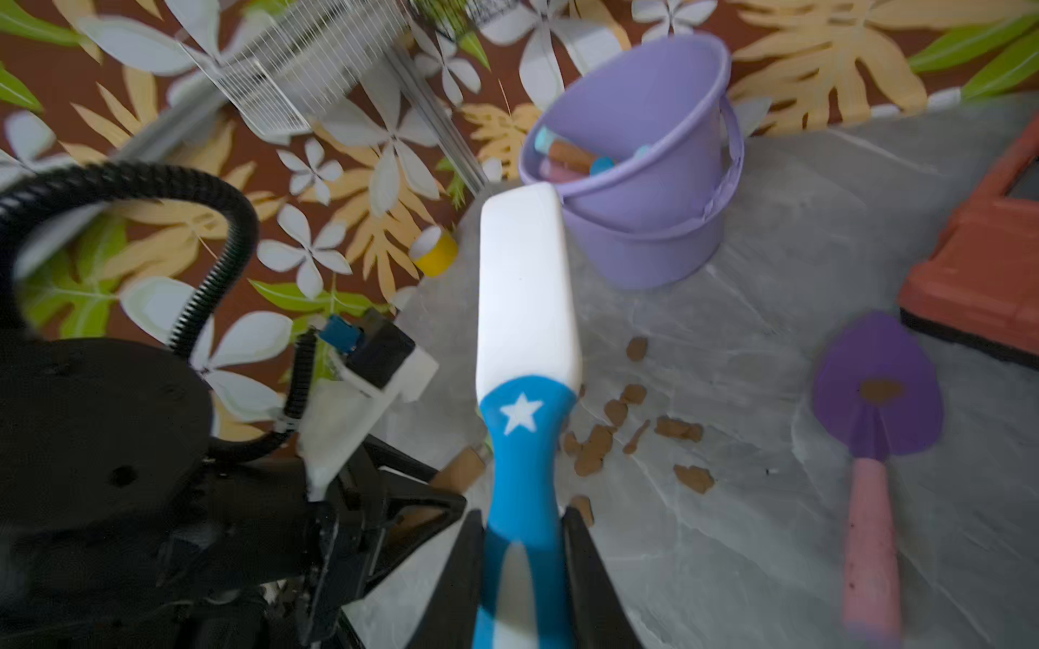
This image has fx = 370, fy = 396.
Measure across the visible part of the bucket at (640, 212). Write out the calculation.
True span ≈ 23.7 cm
Opposite edges: (616, 58), (698, 266)
Span in pixels = √((698 − 616)² + (266 − 58)²) = 224 px
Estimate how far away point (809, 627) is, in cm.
23.5
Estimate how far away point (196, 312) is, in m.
0.14
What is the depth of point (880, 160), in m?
0.38
